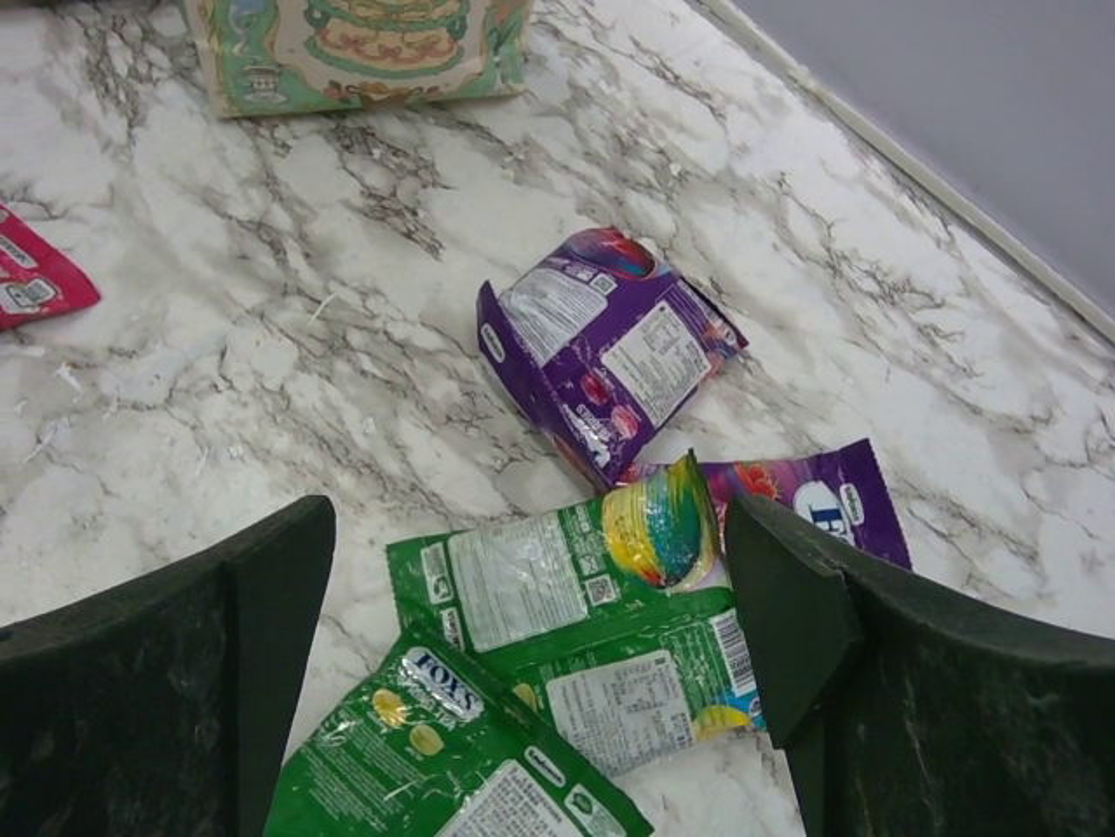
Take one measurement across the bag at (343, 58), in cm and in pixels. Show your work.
True span ≈ 19.4 cm
Endpoints: (201, 58), (523, 58)
Apparent span = 523 − 201 = 322 px
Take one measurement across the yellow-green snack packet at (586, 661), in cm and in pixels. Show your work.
True span ≈ 12.0 cm
Endpoints: (542, 516), (621, 772)
Apparent span = √((621 − 542)² + (772 − 516)²) = 268 px
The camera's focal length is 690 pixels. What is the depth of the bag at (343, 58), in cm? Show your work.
Distance = focal length × true span / apparent span = 690 × 19.4 / 322 = 41.6 cm
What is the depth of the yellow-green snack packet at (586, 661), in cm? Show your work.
Distance = focal length × true span / apparent span = 690 × 12.0 / 268 = 30.9 cm
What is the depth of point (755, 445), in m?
0.408
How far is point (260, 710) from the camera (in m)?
0.110
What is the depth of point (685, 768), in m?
0.331
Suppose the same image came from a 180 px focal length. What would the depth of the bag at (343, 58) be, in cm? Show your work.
Distance = focal length × true span / apparent span = 180 × 19.4 / 322 = 10.8 cm
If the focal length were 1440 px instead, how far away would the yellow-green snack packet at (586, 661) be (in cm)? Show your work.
Distance = focal length × true span / apparent span = 1440 × 12.0 / 268 = 64.5 cm
